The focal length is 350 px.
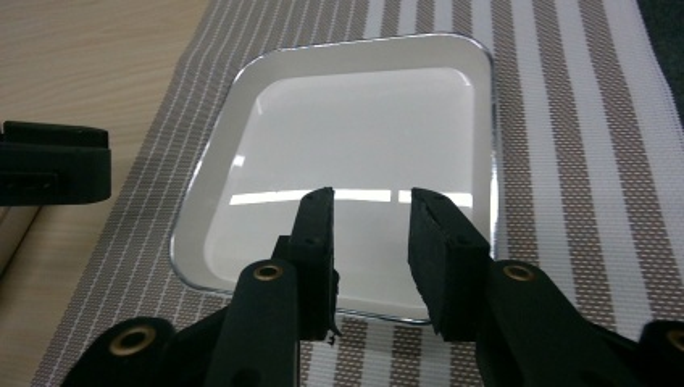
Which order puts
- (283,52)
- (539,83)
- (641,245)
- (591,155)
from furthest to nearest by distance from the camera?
(283,52)
(539,83)
(591,155)
(641,245)

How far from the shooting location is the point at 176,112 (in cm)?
25.2

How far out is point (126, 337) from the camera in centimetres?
5.8

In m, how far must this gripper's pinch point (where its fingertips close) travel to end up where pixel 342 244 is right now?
0.060

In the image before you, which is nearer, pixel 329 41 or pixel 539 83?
pixel 539 83

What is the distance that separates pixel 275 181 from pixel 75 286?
13.4cm

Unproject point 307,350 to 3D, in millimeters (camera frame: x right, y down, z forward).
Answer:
(-15, 68, 151)

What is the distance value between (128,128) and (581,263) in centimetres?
29.1

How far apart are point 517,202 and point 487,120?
45 millimetres

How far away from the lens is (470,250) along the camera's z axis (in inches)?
2.64

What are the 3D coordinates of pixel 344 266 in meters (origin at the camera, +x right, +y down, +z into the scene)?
(0.001, 0.034, 0.163)

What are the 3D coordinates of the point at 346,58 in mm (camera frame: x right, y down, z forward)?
(3, -82, 213)

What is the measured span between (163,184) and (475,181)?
18.4 centimetres

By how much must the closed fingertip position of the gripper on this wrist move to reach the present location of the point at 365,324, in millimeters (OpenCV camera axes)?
(1, 50, 37)

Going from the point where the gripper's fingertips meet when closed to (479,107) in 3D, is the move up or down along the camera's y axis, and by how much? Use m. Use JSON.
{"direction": "up", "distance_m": 0.051}

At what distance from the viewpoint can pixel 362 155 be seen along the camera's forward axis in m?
0.189

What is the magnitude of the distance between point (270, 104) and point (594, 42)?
0.185 meters

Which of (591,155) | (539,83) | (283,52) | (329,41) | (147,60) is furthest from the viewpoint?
(147,60)

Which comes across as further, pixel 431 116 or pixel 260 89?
pixel 260 89

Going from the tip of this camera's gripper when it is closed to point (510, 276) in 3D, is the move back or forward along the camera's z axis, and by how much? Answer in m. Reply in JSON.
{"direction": "back", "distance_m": 0.049}

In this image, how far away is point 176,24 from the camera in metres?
0.309

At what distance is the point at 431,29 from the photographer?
0.219 meters

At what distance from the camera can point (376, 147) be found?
0.620 ft

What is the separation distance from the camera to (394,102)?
0.199 m

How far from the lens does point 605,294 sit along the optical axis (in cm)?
13.0

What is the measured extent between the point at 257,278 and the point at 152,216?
173 mm

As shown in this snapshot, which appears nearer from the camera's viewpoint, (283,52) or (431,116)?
(431,116)
